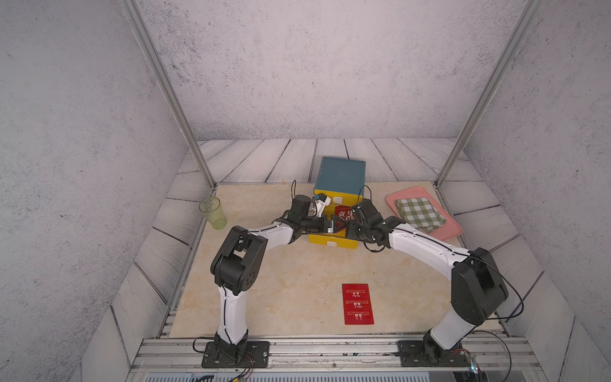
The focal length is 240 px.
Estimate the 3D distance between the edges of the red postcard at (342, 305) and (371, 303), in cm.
10.3
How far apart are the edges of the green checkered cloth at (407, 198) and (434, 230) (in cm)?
18.9
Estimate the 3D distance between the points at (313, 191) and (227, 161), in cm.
51.4
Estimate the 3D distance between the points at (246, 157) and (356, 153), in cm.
52.7
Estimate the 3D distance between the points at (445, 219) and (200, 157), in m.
1.150
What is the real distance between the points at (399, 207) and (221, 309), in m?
0.848
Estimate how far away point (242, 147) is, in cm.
111.1
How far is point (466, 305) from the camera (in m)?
0.469
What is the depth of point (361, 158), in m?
1.164
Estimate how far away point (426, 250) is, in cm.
53.7
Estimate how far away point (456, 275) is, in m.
0.455
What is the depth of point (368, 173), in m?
1.236
